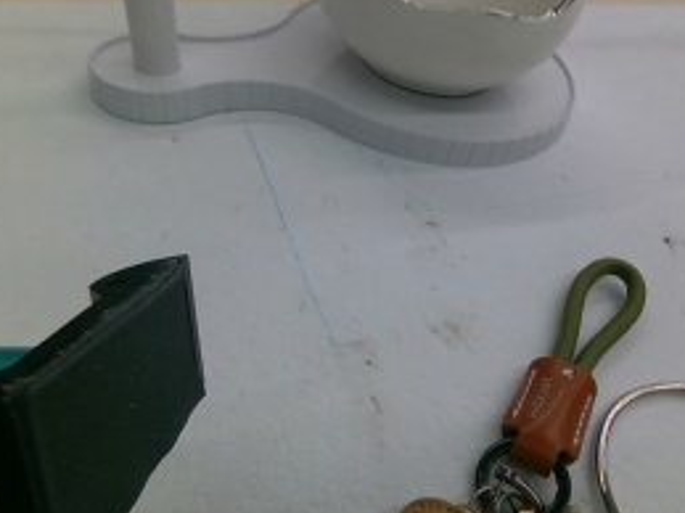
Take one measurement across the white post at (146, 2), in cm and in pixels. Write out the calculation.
Real size ≈ 2.1 cm
Endpoints: (124, 5), (174, 0)
Apparent size = √((174 − 124)² + (5 − 0)²) = 50 px
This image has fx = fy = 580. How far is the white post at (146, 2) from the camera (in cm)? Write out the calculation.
Depth = focal length × real size / apparent size = 580 × 2.1 / 50 = 24.4 cm
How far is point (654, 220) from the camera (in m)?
0.280
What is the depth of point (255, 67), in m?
0.282
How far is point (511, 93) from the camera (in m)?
0.312
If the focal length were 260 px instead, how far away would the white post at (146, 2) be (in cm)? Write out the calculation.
Depth = focal length × real size / apparent size = 260 × 2.1 / 50 = 10.9 cm
